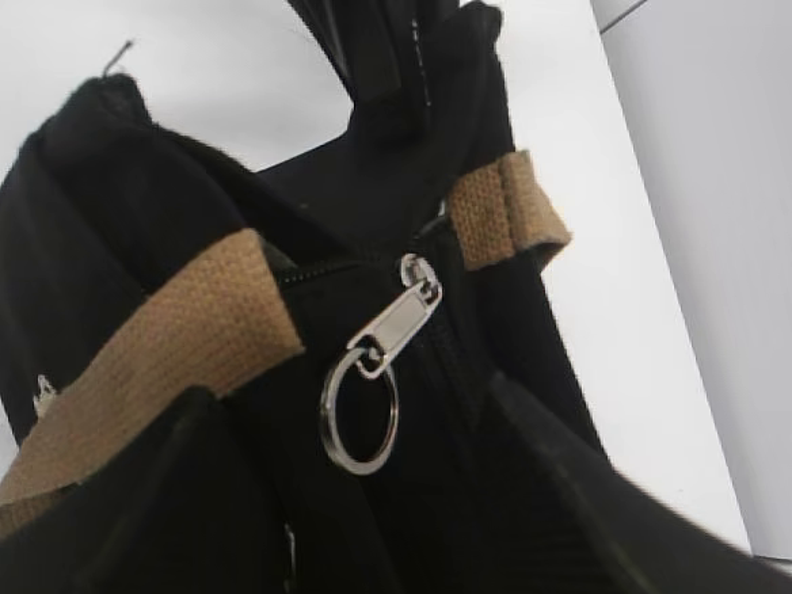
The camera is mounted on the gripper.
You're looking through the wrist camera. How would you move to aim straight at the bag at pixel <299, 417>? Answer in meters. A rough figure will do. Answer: left 0.01 metres, up 0.00 metres
